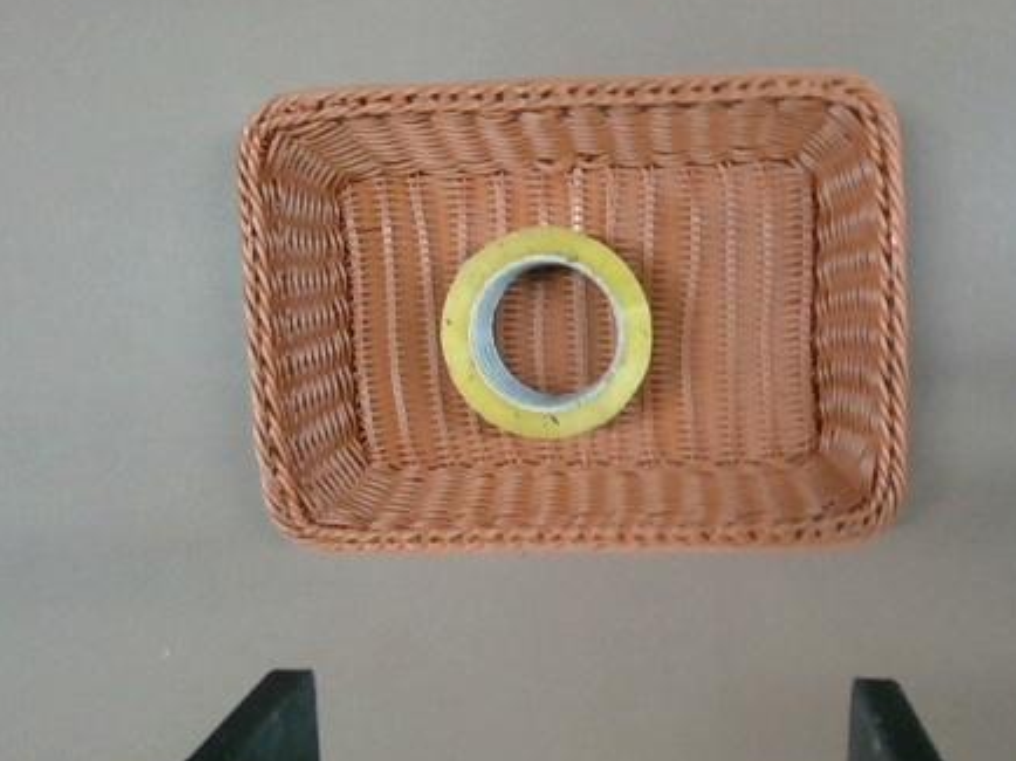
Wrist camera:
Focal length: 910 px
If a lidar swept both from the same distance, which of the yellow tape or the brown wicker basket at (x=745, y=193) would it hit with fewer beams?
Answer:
the yellow tape
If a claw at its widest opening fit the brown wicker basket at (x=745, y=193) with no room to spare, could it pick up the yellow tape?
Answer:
yes
